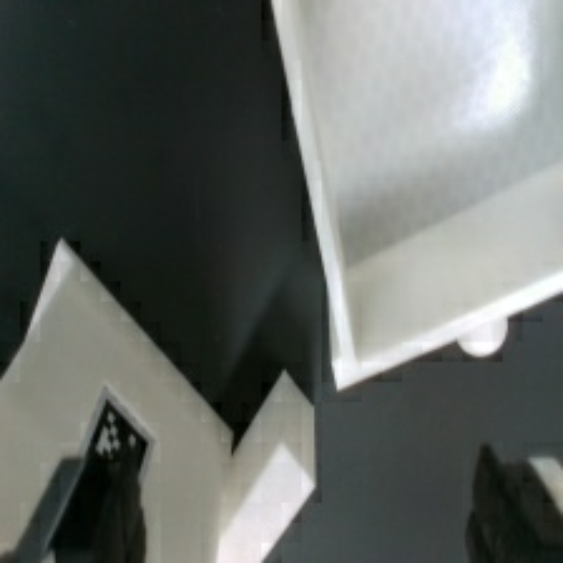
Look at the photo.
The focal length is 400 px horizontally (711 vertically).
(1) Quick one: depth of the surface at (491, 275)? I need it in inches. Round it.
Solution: About 6 in
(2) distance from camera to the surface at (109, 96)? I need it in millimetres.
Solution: About 166 mm
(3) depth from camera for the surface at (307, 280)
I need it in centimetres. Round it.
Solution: About 18 cm
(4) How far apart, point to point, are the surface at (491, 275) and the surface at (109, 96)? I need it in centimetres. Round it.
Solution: About 15 cm
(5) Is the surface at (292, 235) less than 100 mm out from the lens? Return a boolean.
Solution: False
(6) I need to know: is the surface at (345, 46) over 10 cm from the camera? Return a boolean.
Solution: True
